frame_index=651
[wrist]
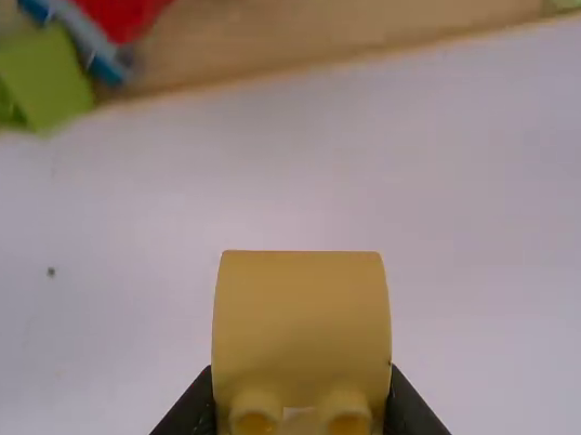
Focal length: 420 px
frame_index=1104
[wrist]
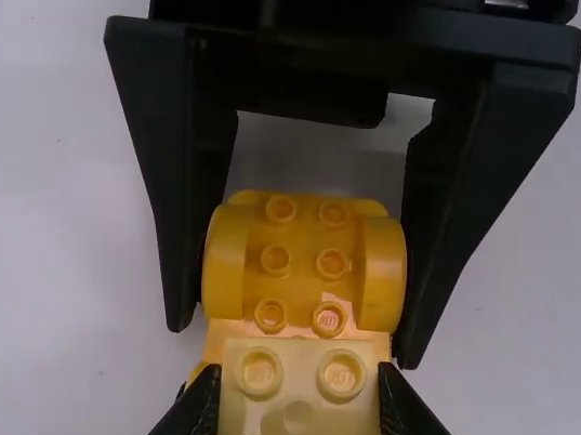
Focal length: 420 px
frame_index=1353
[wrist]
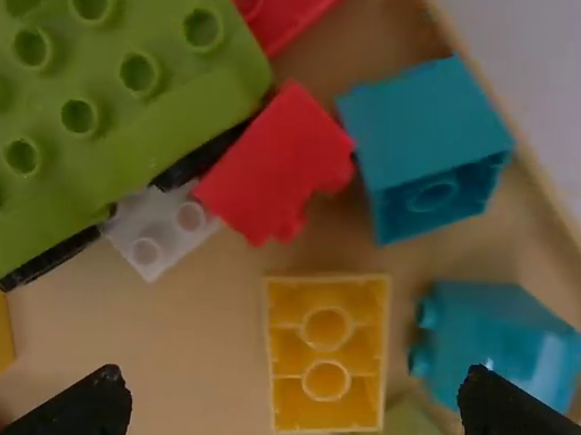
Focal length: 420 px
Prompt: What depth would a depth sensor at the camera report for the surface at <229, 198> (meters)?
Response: 0.093

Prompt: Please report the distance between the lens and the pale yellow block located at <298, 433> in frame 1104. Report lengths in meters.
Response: 0.086

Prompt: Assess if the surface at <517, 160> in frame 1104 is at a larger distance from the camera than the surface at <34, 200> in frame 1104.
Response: Nope

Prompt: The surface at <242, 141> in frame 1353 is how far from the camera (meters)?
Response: 0.090

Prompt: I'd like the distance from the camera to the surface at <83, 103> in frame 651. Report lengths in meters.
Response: 0.177

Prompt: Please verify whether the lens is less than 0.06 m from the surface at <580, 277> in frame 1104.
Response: Nope

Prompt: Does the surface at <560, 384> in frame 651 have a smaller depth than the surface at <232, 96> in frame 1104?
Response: Nope

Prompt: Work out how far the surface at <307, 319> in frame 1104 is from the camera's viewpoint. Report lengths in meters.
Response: 0.106

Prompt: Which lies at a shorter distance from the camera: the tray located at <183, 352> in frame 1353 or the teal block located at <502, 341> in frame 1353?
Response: teal block

